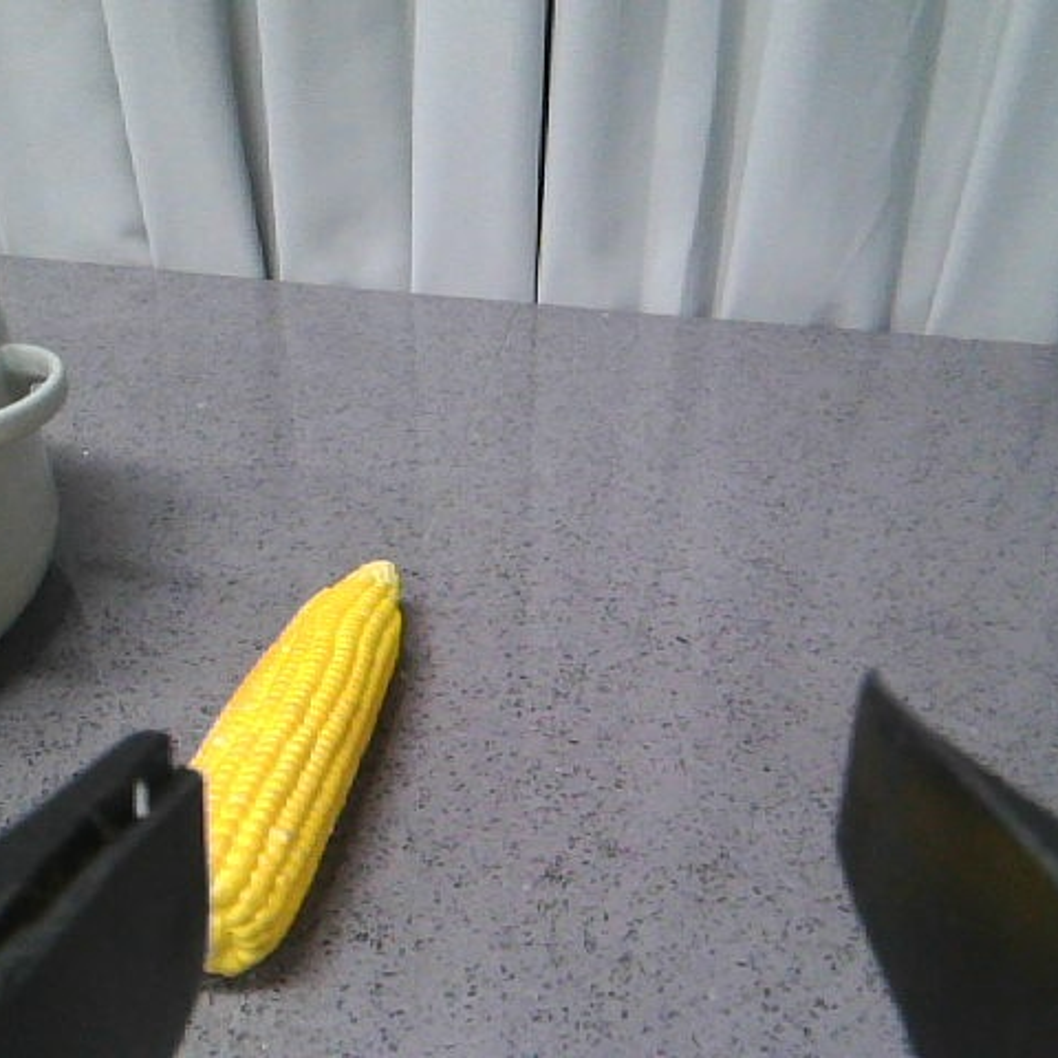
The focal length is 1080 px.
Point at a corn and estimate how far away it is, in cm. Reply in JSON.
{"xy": [278, 754], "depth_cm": 33.5}
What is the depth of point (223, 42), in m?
0.721
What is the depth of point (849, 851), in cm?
11.4
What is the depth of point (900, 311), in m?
0.737
